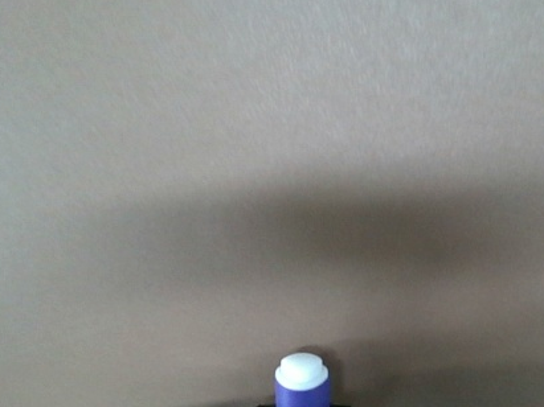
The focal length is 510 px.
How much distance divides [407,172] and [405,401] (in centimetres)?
6.9

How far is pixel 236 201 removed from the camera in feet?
0.492

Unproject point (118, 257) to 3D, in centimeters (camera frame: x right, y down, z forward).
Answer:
(-4.6, 1.6, 16.0)

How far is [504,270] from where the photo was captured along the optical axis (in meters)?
0.137

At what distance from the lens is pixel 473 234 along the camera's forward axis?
138 mm

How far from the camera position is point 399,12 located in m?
0.134

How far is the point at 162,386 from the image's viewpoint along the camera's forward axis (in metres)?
0.163

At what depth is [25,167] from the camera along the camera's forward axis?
0.530 ft

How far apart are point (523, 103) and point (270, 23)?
70mm

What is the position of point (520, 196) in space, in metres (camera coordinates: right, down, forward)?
(0.068, -0.002, 0.134)

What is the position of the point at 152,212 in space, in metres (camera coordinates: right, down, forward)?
(-0.034, 0.003, 0.156)

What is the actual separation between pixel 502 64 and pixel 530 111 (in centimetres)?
1.5

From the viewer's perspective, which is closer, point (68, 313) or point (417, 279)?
point (417, 279)

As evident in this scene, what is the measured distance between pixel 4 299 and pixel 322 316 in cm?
10.1

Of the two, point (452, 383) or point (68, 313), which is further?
point (68, 313)

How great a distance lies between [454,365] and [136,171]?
109 mm

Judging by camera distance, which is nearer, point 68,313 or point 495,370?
point 495,370

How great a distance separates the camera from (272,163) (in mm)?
146

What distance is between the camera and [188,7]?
145mm

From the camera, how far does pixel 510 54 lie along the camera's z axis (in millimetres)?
130

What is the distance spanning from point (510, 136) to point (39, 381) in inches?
6.43
